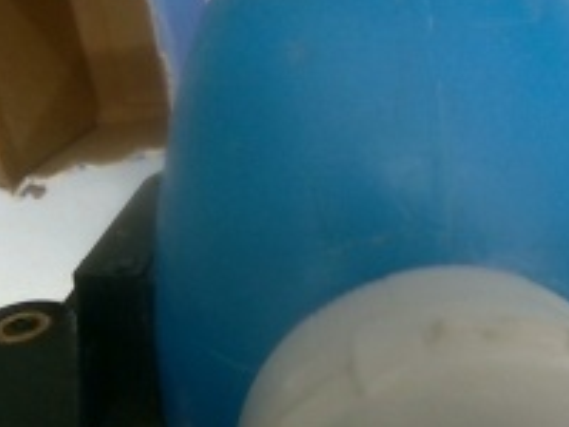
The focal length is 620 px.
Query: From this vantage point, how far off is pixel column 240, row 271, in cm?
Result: approximately 7.3cm
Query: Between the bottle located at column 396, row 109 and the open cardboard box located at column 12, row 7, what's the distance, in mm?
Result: approximately 339mm
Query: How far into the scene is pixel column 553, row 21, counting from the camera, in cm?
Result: approximately 7.4cm
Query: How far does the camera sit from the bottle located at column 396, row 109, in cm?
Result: approximately 6.9cm
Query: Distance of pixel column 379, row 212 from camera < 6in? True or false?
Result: true
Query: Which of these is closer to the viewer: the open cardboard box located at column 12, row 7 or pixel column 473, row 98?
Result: pixel column 473, row 98
